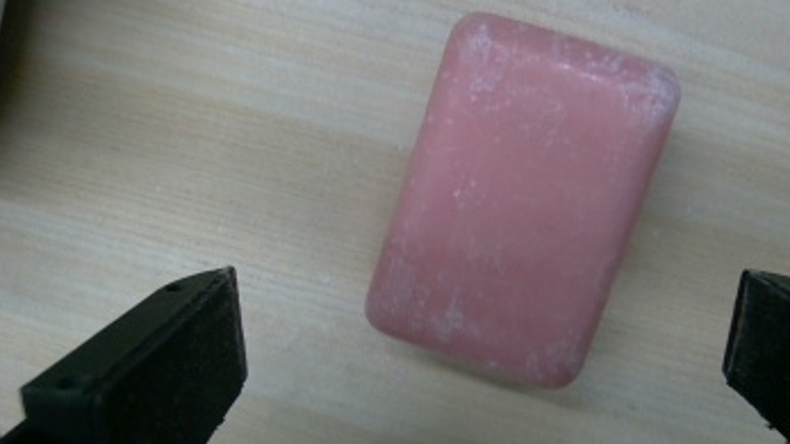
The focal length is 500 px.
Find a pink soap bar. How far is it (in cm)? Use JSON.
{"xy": [552, 110], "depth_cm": 10.6}
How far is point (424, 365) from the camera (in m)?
0.144
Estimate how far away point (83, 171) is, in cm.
15.0
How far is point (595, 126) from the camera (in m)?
0.105
